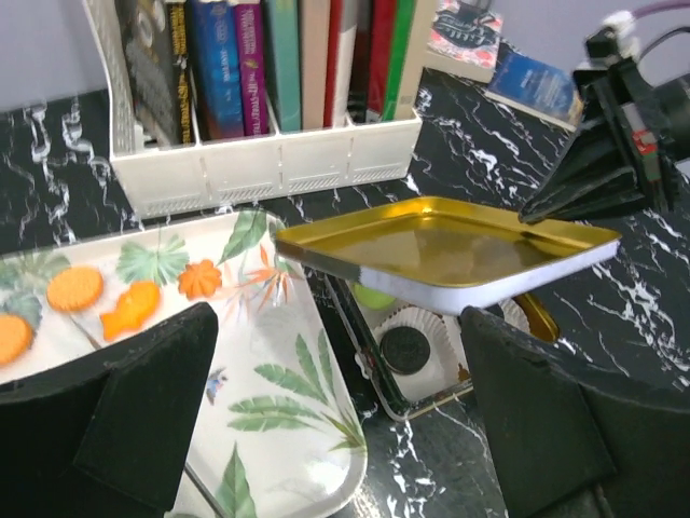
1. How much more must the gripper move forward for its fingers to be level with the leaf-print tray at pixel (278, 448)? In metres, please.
About 0.026 m along the axis.
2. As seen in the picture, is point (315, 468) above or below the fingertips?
Point (315, 468) appears below the fingertips in the picture.
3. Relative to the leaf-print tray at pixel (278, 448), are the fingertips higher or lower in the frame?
In the frame, the fingertips appear higher than the leaf-print tray at pixel (278, 448).
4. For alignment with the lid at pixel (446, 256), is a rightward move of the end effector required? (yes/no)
Yes.
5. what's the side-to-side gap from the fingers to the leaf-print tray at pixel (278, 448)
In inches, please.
That's 2.2 in left.
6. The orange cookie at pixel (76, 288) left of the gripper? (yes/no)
Yes.
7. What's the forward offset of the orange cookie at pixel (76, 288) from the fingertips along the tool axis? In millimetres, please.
Something like 151 mm.
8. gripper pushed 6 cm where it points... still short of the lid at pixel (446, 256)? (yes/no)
Yes.
